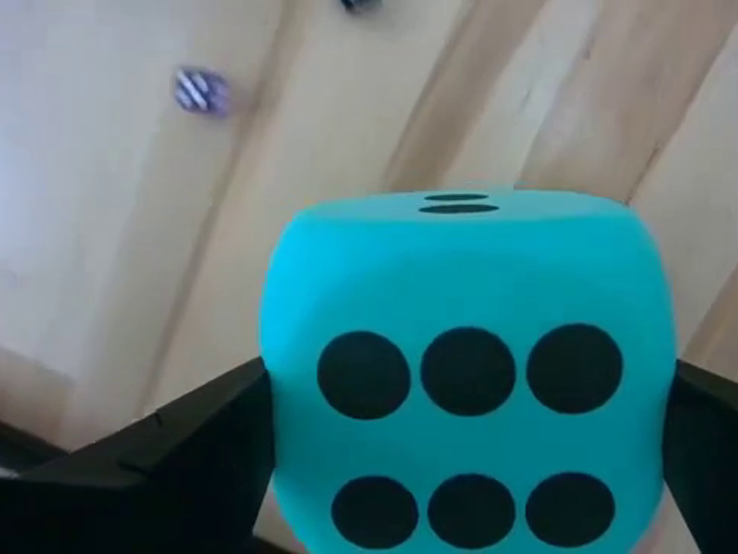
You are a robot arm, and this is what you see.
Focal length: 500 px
**Question:** Which one is closer to the lens, the point at (389,374) or the point at (377,25), in this image? Answer in a sentence.
**Answer:** The point at (389,374) sits closer.

**Question:** Estimate the real-world distance between the point at (701,259) and the point at (694,348). (Unit: cm) Tell me briefly.
**Answer:** 3.5 cm or so.

**Question:** Tell me the depth offset from the point at (171,487) to the point at (146,330). (Unit: cm) Tell me briefly.
**Answer:** Estimated 15.0 cm.

**Question:** Give an estimate of the distance between the point at (377,25) and the point at (146,330). (Unit: cm) Answer in a sentence.
**Answer:** It comes to 15.1 cm.

